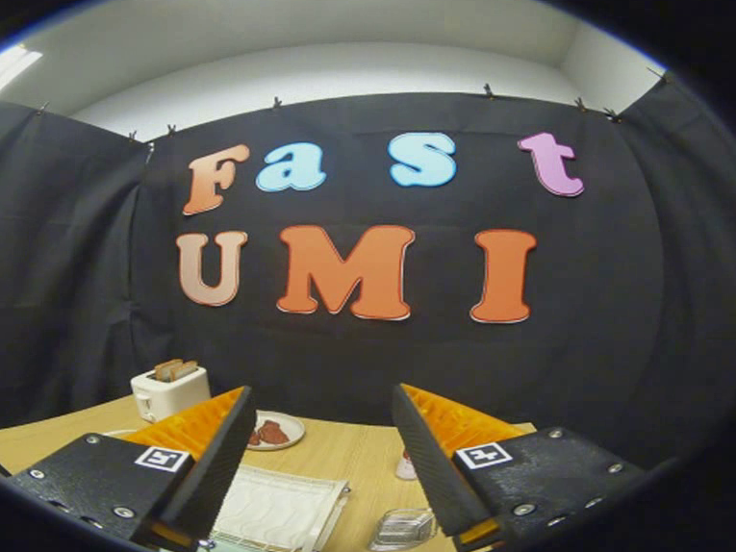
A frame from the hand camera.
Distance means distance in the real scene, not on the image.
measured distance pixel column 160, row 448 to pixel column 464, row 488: 9.7 centimeters.
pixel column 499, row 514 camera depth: 4.9 centimeters.
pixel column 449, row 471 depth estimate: 7.2 centimeters.
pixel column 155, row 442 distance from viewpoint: 6.8 centimeters.
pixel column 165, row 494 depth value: 4.5 centimeters.
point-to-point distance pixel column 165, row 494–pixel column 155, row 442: 3.3 centimeters.
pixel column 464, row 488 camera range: 6.4 centimeters.
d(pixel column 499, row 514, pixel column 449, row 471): 2.5 centimeters.
